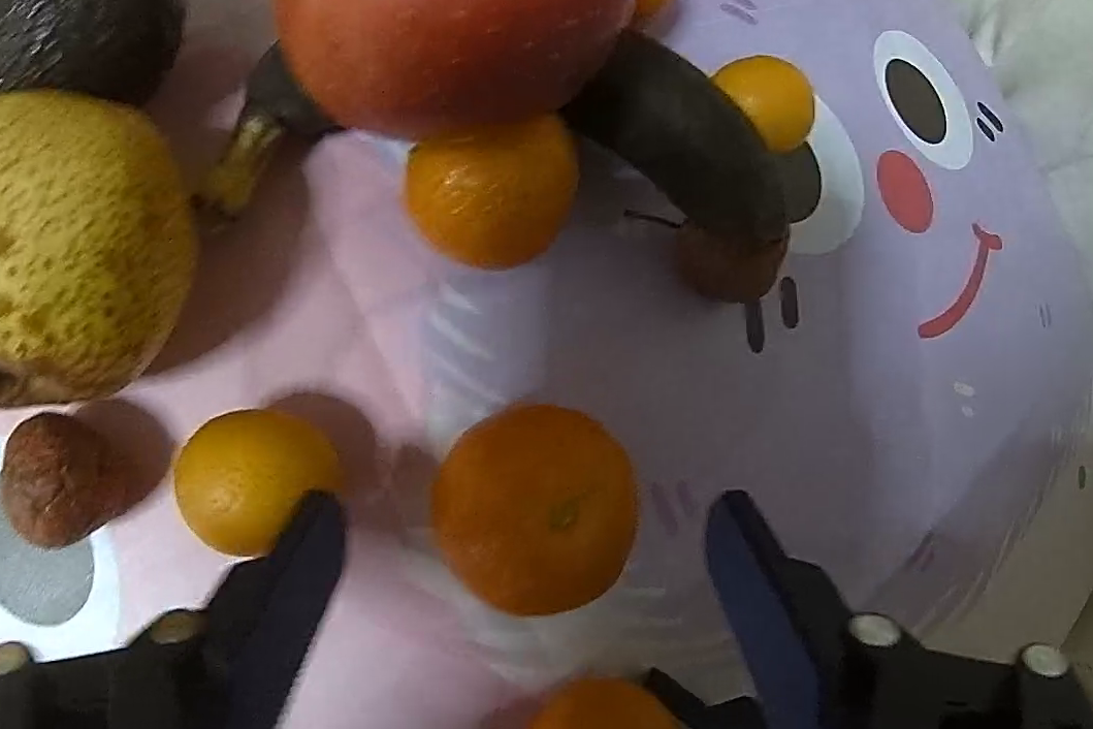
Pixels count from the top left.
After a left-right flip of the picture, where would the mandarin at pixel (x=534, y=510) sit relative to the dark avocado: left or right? left
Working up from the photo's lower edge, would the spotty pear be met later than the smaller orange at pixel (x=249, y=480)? yes
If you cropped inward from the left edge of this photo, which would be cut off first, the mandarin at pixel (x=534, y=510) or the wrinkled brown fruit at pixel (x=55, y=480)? the wrinkled brown fruit
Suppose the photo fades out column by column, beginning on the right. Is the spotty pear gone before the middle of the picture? no
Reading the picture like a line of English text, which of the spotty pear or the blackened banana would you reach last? the blackened banana
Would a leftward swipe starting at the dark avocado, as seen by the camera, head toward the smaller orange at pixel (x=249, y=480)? no
